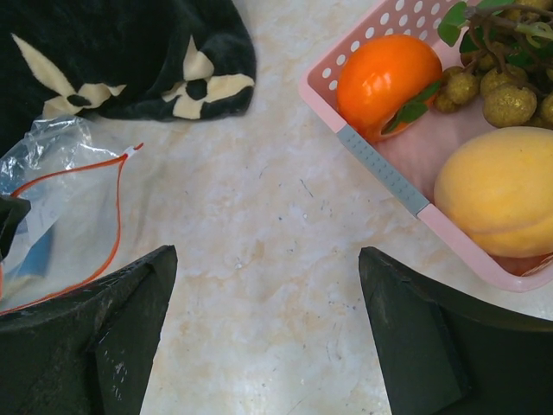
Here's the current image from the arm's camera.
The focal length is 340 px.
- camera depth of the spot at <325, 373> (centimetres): 26.9
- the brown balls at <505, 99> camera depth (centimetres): 20.1
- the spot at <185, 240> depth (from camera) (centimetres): 37.8
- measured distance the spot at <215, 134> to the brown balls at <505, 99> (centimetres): 29.4
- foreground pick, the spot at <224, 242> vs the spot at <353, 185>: spot at <353, 185>
